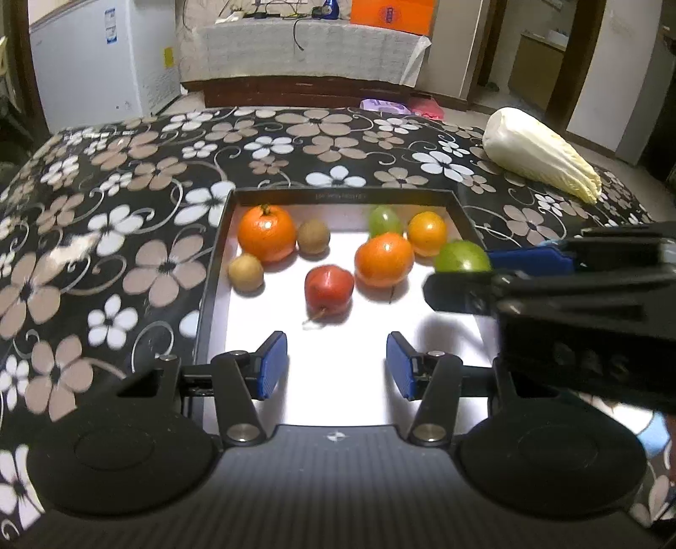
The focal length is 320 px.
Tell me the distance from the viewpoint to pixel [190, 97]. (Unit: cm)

That's 171.8cm.

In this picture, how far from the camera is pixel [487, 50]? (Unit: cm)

Pixel [487, 50] sits about 241.4cm away.

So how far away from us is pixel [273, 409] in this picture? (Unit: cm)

15.8cm, roughly.

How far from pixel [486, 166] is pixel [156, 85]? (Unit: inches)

About 72.9in.

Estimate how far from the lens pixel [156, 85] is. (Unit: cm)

139.0cm.

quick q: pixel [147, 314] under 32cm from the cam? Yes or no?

Yes.

